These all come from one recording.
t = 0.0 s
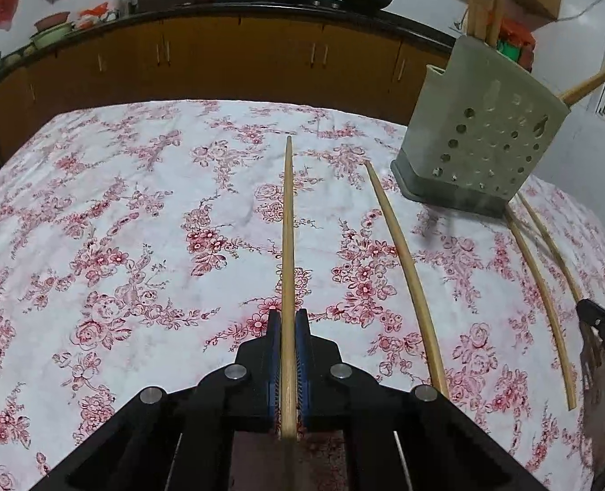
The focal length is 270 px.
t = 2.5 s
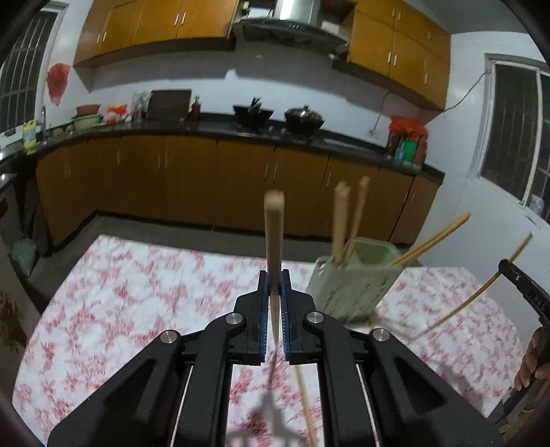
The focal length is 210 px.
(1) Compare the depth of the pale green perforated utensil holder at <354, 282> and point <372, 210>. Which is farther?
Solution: point <372, 210>
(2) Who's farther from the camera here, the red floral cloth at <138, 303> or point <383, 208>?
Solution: point <383, 208>
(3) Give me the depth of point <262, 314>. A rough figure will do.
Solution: 8 cm
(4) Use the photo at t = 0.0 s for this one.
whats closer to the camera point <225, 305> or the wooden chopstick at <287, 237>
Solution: point <225, 305>
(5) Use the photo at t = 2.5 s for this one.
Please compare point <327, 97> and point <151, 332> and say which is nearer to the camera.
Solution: point <151, 332>
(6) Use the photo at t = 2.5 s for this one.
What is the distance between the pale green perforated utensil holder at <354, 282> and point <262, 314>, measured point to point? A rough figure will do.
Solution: 23 cm
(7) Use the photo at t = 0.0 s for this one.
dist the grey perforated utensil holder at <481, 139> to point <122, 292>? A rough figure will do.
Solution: 26 cm
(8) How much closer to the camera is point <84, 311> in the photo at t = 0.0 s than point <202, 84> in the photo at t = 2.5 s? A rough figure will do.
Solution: 140 cm
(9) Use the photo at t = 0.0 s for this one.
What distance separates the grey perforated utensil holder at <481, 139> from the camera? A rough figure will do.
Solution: 17 cm
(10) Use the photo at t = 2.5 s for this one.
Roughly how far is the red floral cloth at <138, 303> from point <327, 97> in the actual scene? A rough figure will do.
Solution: 200 cm
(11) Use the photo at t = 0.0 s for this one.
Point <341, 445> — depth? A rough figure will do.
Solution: 10 cm
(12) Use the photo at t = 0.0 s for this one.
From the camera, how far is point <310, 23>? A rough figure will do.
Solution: 93 cm
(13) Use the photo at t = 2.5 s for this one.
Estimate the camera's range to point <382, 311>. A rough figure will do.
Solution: 37 cm
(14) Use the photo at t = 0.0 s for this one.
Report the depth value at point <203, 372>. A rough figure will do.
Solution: 11 cm
